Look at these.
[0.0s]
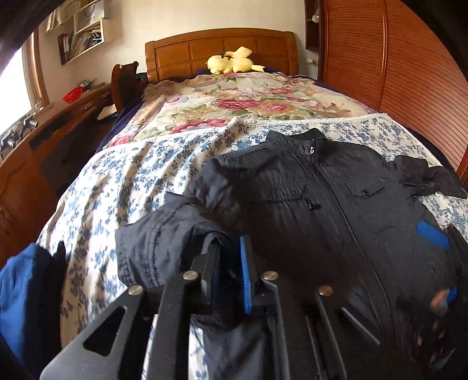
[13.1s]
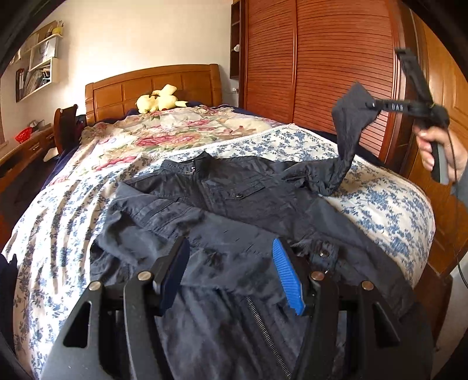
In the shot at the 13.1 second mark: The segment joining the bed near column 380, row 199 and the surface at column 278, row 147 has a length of 46 cm.
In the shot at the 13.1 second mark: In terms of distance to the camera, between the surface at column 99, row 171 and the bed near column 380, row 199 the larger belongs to the surface at column 99, row 171.
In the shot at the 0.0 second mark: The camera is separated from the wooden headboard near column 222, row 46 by 121 cm.
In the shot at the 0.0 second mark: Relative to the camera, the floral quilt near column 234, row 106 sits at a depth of 78 cm.
